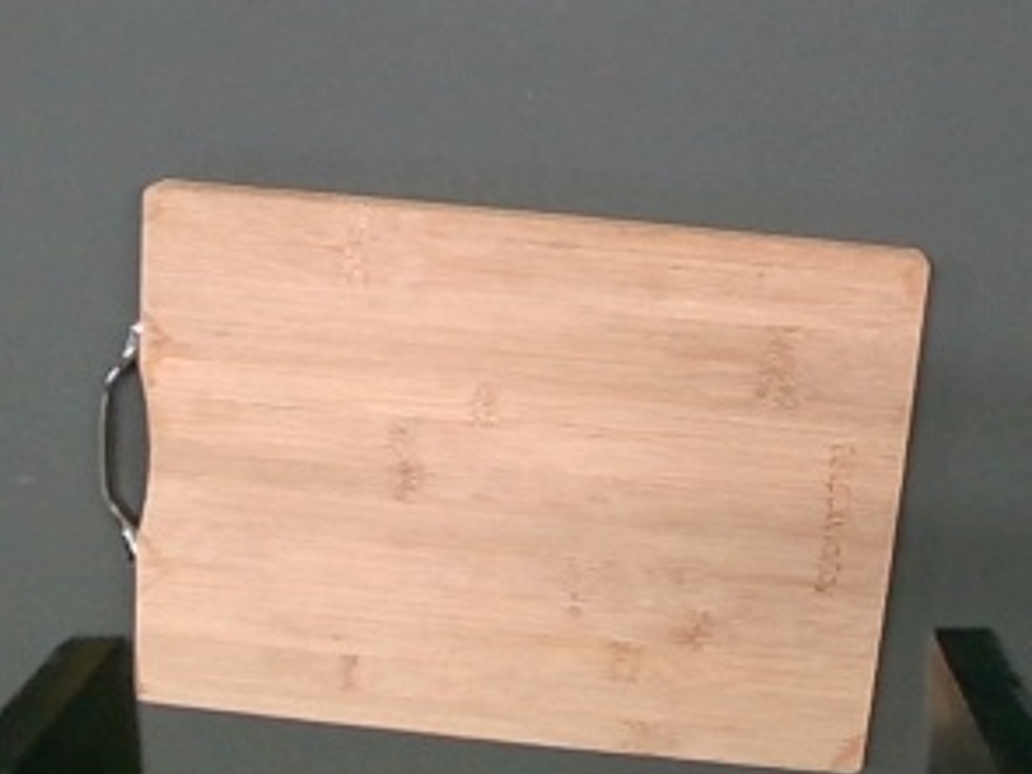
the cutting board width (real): 0.32 m
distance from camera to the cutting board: 0.59 m
